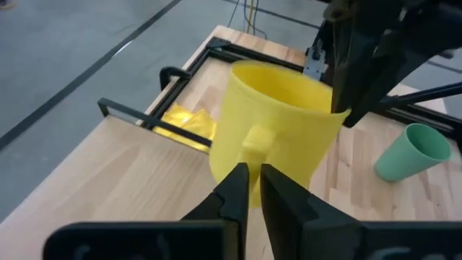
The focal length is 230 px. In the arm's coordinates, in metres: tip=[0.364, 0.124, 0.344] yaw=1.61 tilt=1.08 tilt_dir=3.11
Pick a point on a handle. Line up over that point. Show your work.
Handle: pixel (257, 141)
Spot straight below the gripper: below the image
Gap right in the image ≈ 0.002 m
Gap up in the image ≈ 0.017 m
Image right, in the arm's axes = (cos(yaw), sin(yaw)) = (cos(1.61), sin(1.61)) = (-0.039, 0.999)
Image up, in the arm's axes = (-sin(yaw), cos(yaw)) = (-0.999, -0.039)
Move = gap right × image right + gap up × image up = 0.002 × (-0.039, 0.999) + 0.017 × (-0.999, -0.039) = (-0.017, 0.001) m
Goal = tip + move = (0.364, 0.124) + (-0.017, 0.001) = (0.347, 0.125) m
Length of the move = √((-0.017)² + 0.001²) = 0.017 m
Lined up to begin with (within 0.02 m)? 0.017 < 0.02, so yes
